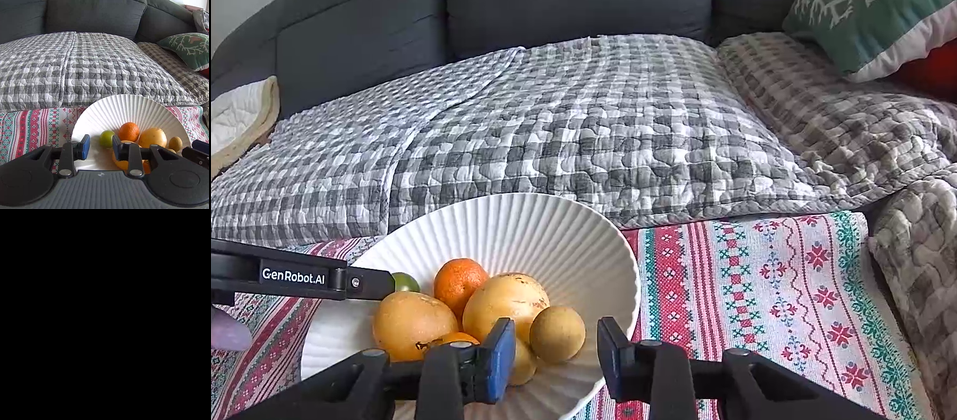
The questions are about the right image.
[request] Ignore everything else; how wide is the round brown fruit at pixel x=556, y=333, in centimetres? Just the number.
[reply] 2.9
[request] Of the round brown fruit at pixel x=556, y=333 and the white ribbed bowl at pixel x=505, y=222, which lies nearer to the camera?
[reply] round brown fruit
